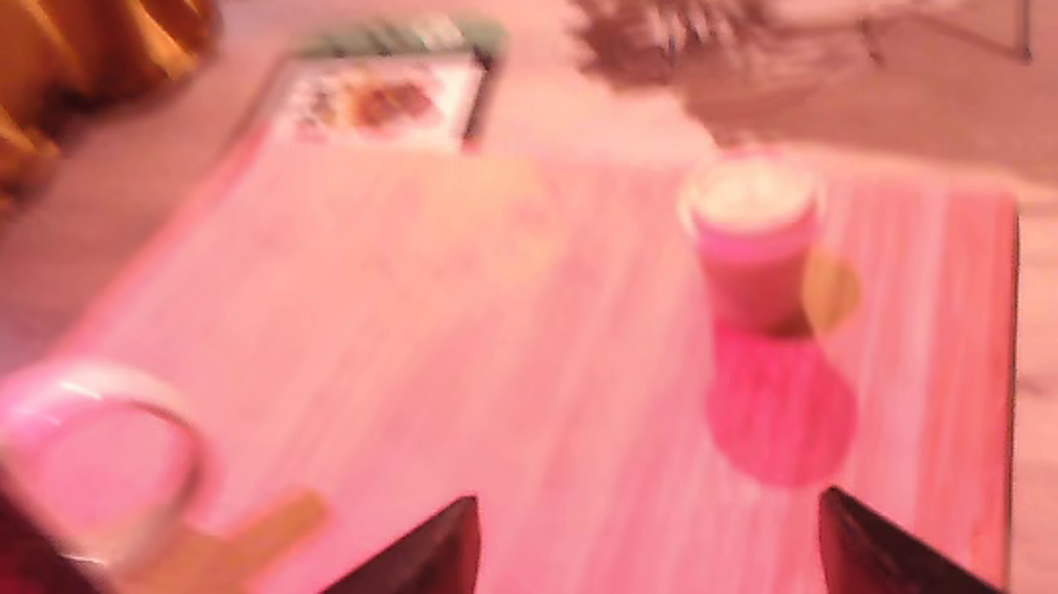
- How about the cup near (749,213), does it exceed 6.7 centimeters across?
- No.
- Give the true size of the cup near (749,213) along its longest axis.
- 4.5 centimeters.
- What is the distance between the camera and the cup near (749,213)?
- 21.3 centimeters.
